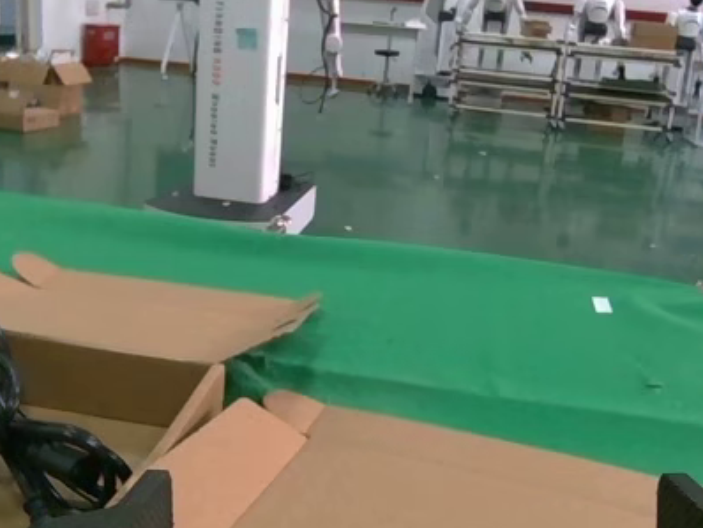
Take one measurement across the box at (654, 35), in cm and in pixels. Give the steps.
True span ≈ 36.9 cm
Edges: (632, 33), (676, 38)
Apparent span = √((676 - 632)² + (38 - 33)²) = 44 px
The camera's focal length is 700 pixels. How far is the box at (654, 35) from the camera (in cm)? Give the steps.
Depth = focal length × true span / apparent span = 700 × 36.9 / 44 = 587.0 cm
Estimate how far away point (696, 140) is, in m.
5.767
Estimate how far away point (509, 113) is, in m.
6.323
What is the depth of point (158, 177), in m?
3.774
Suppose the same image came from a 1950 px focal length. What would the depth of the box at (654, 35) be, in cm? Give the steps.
Depth = focal length × true span / apparent span = 1950 × 36.9 / 44 = 1635.3 cm
